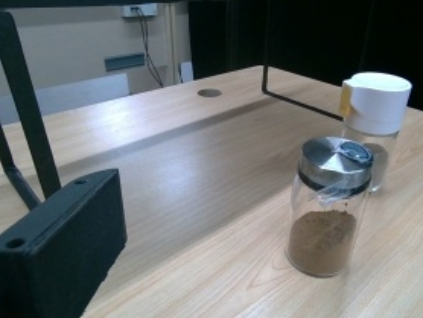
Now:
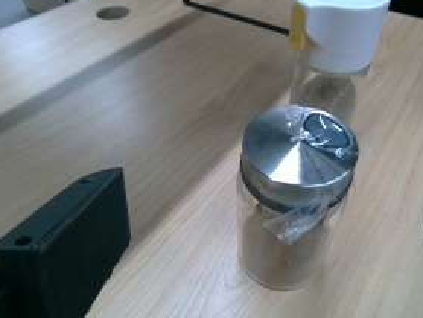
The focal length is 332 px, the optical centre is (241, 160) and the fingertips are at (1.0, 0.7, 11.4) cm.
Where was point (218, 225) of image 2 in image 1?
[272, 230]
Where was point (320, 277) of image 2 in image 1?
[346, 275]
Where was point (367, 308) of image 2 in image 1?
[381, 301]
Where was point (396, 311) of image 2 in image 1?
[405, 307]
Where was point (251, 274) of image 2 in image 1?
[293, 262]
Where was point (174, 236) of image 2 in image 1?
[239, 232]
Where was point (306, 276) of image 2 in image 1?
[335, 266]
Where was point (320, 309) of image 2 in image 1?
[343, 294]
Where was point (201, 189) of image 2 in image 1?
[262, 207]
